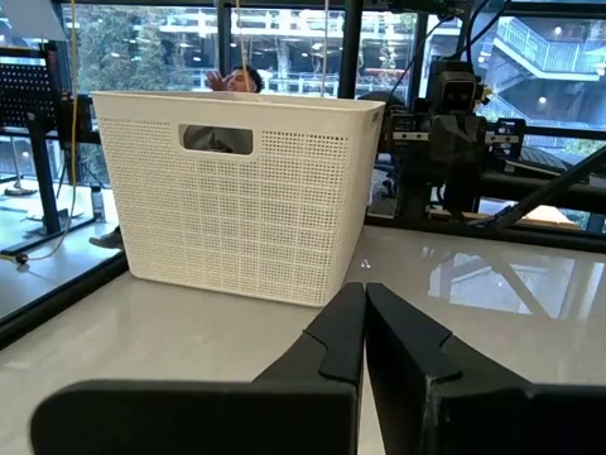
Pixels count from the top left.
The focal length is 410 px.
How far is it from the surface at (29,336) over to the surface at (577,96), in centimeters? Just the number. 372.5
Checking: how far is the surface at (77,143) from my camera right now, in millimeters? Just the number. 2248
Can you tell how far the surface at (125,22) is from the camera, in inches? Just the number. 135.9
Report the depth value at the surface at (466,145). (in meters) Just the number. 0.513
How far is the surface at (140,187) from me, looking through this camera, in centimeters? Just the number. 46.8
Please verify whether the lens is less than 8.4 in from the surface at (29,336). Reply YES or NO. NO
